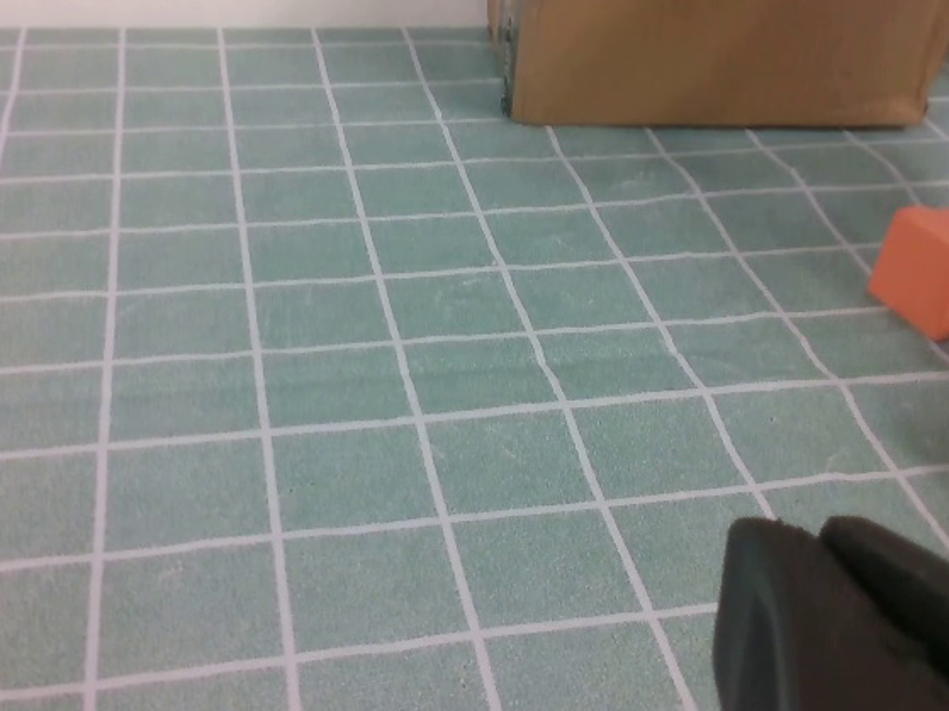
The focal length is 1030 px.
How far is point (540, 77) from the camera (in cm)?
46.6
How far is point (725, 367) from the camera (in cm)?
35.8
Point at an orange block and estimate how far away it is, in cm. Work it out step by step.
Position in the image: (929, 265)
Opposite edges: (916, 206), (916, 330)
Apparent size = 330 - 206 = 124 px
True size ≈ 4.4 cm
Depth = focal length * true size / apparent size = 1030 * 4.4 / 124 = 36.5 cm
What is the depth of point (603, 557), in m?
0.29
